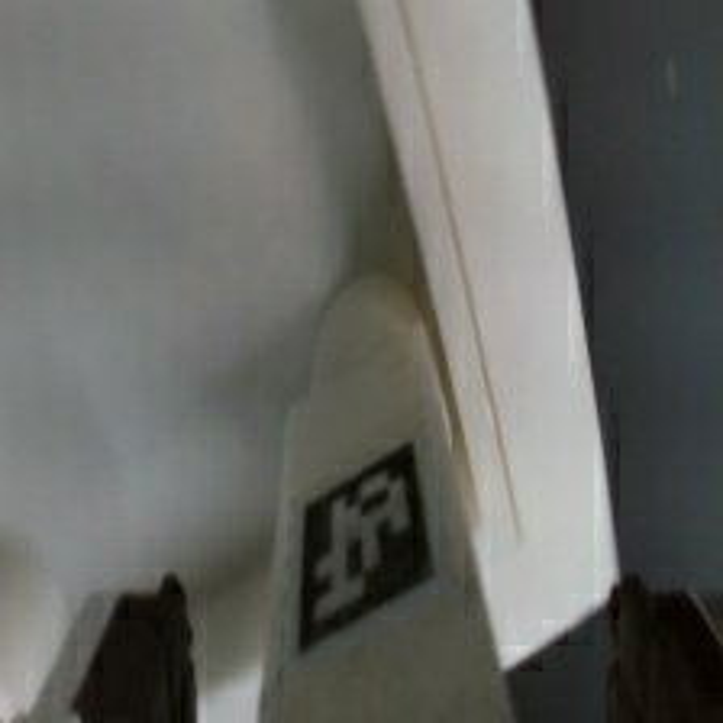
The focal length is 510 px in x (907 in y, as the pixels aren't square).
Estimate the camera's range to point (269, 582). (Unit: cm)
About 14.3 cm from the camera.
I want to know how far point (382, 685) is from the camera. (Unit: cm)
I'd say 6.1 cm.
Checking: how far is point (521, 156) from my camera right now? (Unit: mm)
Somewhere near 98 mm.
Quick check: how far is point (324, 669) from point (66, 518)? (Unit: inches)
~4.4 in
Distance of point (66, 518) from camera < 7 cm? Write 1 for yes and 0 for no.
0
